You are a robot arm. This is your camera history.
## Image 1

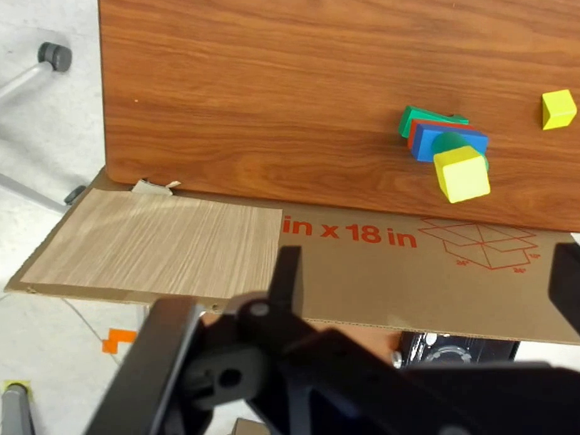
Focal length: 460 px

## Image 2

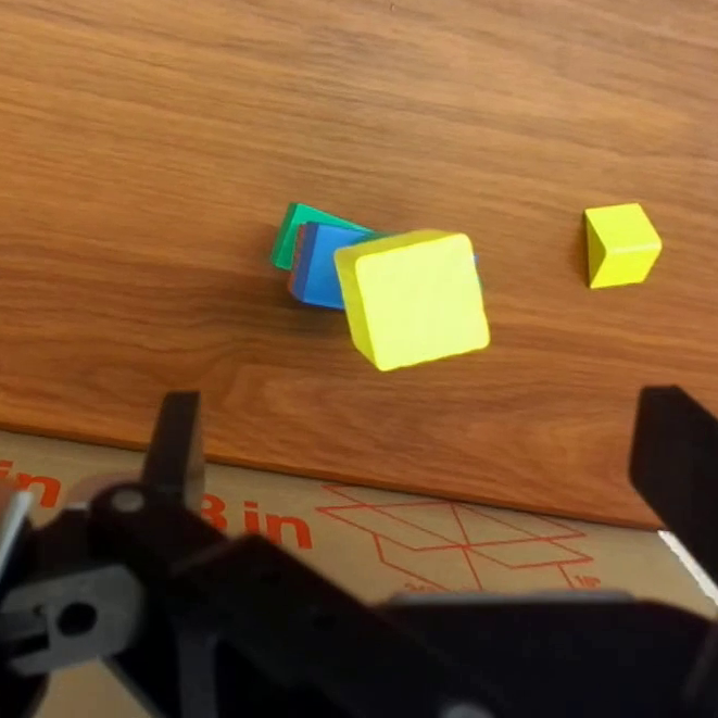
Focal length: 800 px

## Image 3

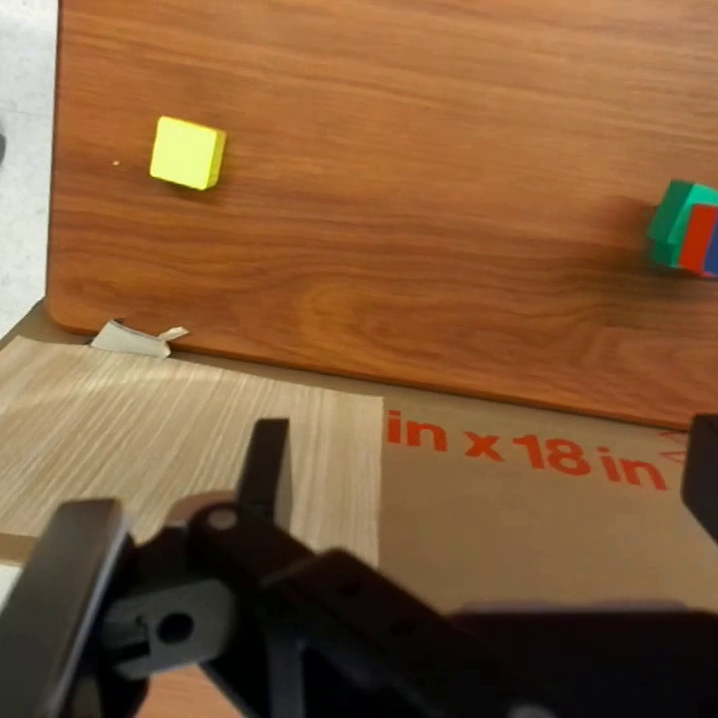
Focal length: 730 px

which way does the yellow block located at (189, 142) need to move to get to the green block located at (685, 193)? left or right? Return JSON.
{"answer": "right"}
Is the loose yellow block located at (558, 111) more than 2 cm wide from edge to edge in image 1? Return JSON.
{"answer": true}
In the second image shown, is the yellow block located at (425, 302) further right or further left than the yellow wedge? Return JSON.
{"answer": "left"}
